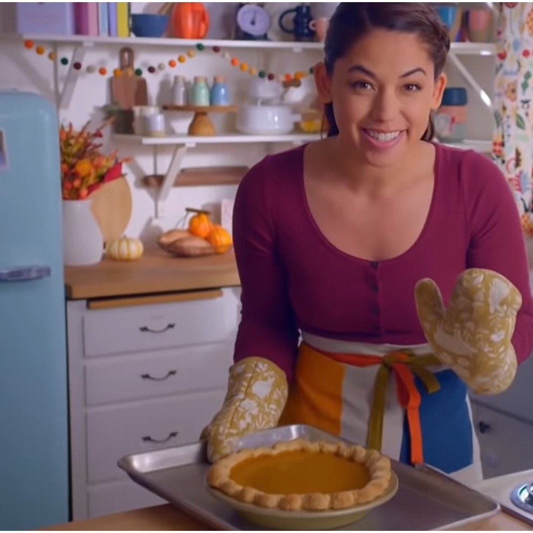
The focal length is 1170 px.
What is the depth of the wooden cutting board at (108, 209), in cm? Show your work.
Endpoints: (111, 181), (111, 241)
True span ≈ 18.7 cm
Span in pixels = 241 - 181 = 60 px
Depth = focal length × true span / span in pixels = 1170 × 18.7 / 60 = 364.6 cm
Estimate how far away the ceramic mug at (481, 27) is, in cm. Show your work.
Endpoints: (480, 8), (480, 42)
True span ≈ 11.1 cm
Span in pixels = 42 - 8 = 34 px
Depth = focal length × true span / span in pixels = 1170 × 11.1 / 34 = 382.0 cm
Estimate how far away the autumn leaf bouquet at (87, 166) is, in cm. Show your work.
Endpoints: (89, 122), (89, 197)
True span ≈ 22.0 cm
Span in pixels = 197 - 122 = 75 px
Depth = focal length × true span / span in pixels = 1170 × 22.0 / 75 = 343.2 cm
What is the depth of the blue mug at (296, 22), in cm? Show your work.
Endpoints: (277, 19), (313, 19)
True span ≈ 11.4 cm
Span in pixels = 313 - 277 = 36 px
Depth = focal length × true span / span in pixels = 1170 × 11.4 / 36 = 370.5 cm
